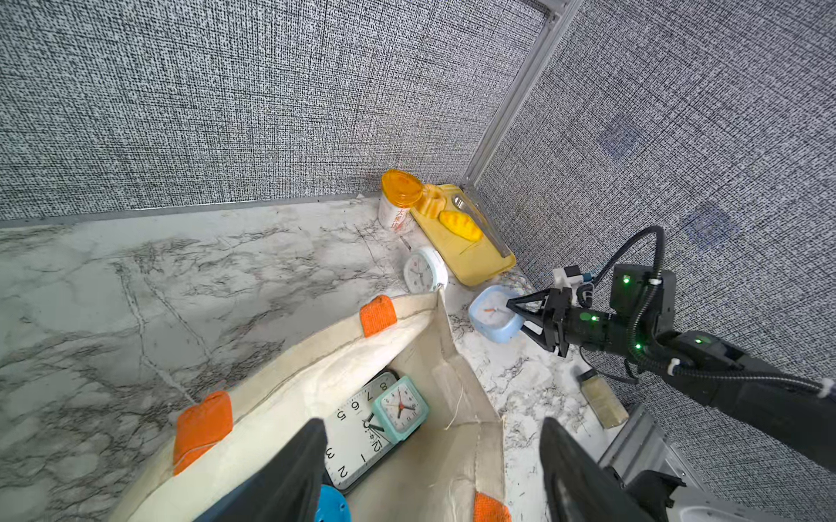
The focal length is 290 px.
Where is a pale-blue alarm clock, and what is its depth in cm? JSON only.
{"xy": [493, 314], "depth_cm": 52.1}
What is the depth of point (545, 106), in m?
0.72
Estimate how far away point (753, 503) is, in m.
0.55
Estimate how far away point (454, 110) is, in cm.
71.9
